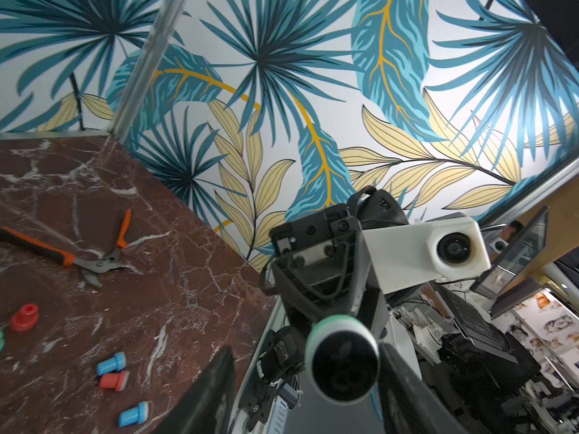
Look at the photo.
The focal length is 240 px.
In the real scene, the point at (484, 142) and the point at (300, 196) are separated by 517 mm, point to point.
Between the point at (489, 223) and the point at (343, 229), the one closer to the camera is the point at (343, 229).
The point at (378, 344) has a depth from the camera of 90 mm.
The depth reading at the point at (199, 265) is 691 mm.
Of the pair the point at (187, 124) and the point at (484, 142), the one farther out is the point at (187, 124).
